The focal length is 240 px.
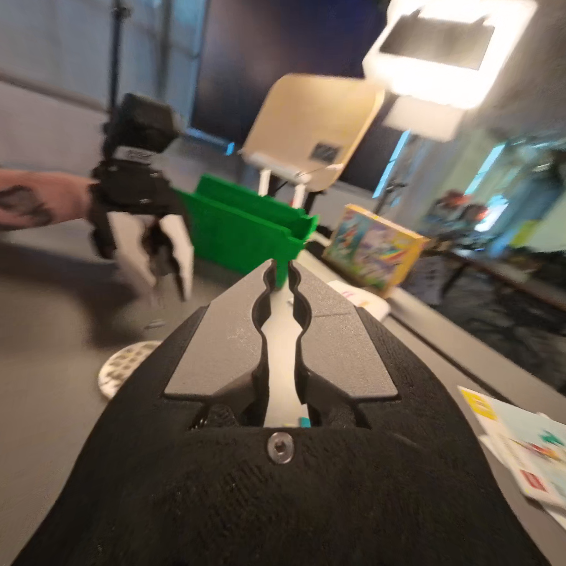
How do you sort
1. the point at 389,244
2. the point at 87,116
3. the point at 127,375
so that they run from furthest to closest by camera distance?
1. the point at 87,116
2. the point at 389,244
3. the point at 127,375

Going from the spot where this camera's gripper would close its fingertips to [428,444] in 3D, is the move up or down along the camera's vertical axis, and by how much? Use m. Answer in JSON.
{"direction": "down", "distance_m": 0.050}

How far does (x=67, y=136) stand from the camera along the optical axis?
2.02 meters

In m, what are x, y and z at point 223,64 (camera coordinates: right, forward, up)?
(-0.307, 1.216, 1.121)

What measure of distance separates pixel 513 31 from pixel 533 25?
4.19 m

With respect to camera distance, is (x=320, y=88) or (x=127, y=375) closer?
(x=127, y=375)

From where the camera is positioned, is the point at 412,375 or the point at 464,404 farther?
the point at 464,404

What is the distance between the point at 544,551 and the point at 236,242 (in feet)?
1.43

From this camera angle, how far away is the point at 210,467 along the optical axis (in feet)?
0.15

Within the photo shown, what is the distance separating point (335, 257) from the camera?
0.60 metres

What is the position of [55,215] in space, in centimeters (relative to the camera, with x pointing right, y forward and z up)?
(-27.0, 28.2, 8.0)

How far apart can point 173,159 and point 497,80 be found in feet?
15.29

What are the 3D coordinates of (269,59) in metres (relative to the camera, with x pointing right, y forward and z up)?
(-0.071, 1.291, 1.215)

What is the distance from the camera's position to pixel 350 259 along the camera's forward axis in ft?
1.85

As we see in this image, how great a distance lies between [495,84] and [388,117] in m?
4.69

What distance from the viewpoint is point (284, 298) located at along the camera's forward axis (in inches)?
15.17

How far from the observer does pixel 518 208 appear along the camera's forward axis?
16.358ft

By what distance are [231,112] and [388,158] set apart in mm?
1367

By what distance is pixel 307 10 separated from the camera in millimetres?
1244

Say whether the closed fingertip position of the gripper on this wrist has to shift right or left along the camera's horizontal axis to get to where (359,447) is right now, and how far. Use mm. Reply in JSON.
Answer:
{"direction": "right", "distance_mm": 16}

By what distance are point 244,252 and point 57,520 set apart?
357mm

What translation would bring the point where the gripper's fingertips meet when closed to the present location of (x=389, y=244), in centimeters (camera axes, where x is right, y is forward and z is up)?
(22.1, 34.0, 6.7)

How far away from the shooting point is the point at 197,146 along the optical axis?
256.6cm

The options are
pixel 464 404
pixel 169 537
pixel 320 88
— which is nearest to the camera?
pixel 169 537

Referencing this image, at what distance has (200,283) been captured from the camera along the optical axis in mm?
347

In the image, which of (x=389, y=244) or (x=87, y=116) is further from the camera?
(x=87, y=116)

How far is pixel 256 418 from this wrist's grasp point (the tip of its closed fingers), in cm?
13.8
